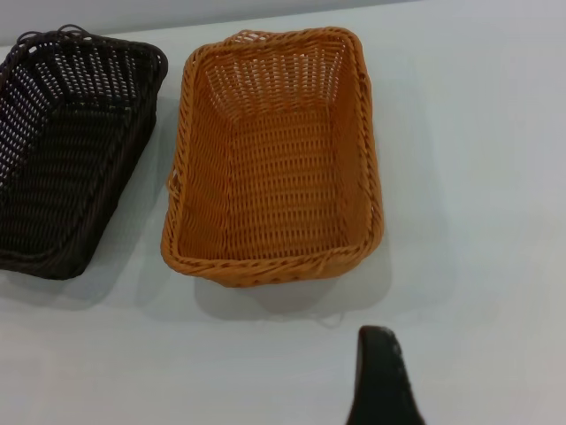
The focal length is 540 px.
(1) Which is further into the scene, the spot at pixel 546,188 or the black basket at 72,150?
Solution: The black basket at 72,150.
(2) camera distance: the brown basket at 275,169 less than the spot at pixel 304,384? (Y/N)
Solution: N.
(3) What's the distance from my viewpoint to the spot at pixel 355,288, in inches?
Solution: ~20.0 inches.
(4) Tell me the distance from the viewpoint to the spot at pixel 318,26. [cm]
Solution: ~70.6 centimetres.
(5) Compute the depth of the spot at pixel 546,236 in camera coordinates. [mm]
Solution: ~505 millimetres.
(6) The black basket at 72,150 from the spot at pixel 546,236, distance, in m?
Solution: ~0.528 metres.
